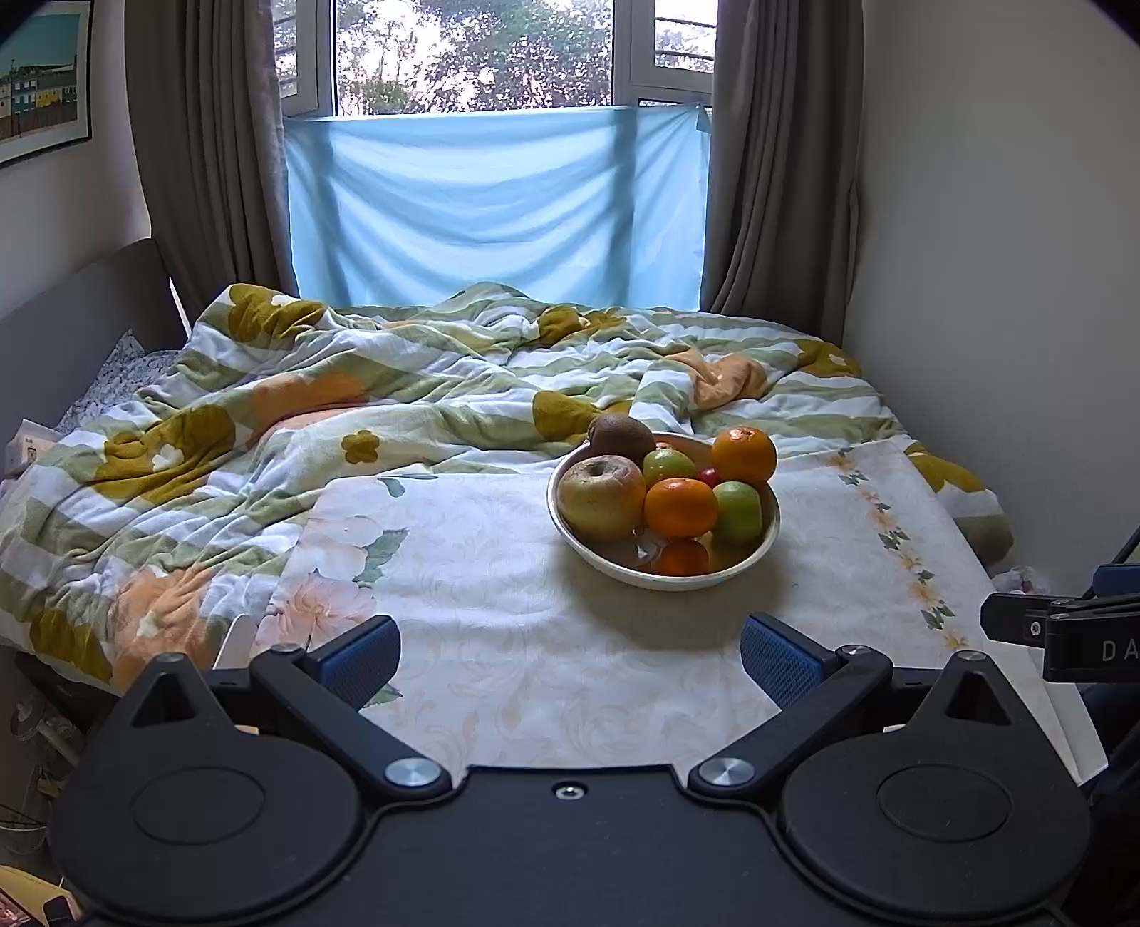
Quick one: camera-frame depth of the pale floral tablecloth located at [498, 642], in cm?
36.0 cm.
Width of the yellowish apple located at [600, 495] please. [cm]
7.0 cm.
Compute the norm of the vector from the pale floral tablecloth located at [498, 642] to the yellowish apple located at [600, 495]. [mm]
130 mm.
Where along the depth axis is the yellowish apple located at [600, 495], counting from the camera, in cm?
39.4 cm.
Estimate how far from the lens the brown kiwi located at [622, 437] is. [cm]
45.8 cm.
